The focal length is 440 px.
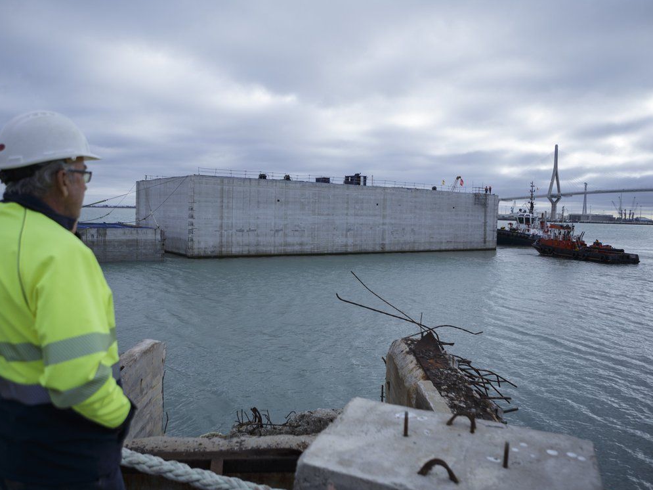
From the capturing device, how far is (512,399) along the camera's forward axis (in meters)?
7.93

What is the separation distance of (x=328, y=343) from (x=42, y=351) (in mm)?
9292

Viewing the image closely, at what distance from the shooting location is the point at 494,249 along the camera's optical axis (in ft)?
127

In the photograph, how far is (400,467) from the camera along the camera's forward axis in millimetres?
1584

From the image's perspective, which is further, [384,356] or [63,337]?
[384,356]

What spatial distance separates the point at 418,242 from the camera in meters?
34.0

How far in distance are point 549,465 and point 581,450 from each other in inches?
8.9

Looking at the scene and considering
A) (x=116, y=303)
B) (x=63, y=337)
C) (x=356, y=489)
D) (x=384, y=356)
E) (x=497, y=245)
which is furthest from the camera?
(x=497, y=245)

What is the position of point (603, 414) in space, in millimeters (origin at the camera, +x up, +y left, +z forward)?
(-2826, -4630, 7467)

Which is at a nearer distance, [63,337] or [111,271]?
[63,337]

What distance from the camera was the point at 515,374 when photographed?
8956mm

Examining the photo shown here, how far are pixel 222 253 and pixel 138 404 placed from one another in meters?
21.6

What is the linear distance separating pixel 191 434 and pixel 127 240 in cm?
1880

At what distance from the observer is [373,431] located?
1860mm

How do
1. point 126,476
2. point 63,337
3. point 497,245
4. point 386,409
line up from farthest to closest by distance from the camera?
point 497,245
point 126,476
point 386,409
point 63,337

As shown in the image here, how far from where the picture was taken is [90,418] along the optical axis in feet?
4.22

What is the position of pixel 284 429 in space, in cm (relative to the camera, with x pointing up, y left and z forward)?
(-192, 44, 456)

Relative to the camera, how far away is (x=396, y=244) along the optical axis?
108 feet

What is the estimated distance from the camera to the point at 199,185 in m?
24.5

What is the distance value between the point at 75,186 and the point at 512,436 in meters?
1.99

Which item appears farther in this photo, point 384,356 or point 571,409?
point 384,356

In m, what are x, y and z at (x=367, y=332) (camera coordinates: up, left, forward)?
(-2.24, -1.06, 11.32)

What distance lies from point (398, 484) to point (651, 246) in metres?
70.2
